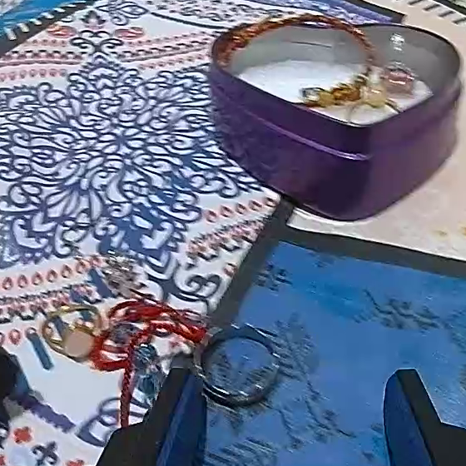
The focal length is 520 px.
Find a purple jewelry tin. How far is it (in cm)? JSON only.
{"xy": [342, 171], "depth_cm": 15.3}
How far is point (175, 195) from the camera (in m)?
0.176
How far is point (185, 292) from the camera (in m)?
0.148
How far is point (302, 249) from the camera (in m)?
0.158
